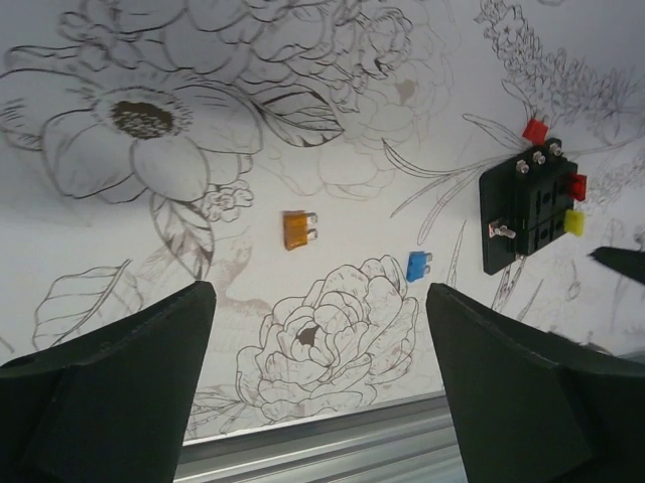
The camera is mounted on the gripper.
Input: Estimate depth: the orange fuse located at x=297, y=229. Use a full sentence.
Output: Along the camera's viewing axis, the orange fuse located at x=297, y=229 is 21.0cm out.
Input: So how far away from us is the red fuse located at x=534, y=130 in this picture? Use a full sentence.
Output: In camera coordinates, the red fuse located at x=534, y=130 has a depth of 25.8cm.
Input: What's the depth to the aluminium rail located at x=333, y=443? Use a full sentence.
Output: The scene depth at the aluminium rail located at x=333, y=443 is 30.7cm.
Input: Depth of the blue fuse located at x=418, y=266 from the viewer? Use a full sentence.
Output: As far as I can tell, the blue fuse located at x=418, y=266 is 26.3cm from the camera.
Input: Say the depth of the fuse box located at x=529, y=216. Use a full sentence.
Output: Seen from the camera, the fuse box located at x=529, y=216 lies at a depth of 26.4cm.
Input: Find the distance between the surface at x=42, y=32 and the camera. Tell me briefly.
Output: The depth of the surface at x=42, y=32 is 13.5cm.
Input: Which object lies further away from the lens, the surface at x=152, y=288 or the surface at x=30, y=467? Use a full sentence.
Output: Between the surface at x=152, y=288 and the surface at x=30, y=467, the greater distance from the camera belongs to the surface at x=152, y=288.
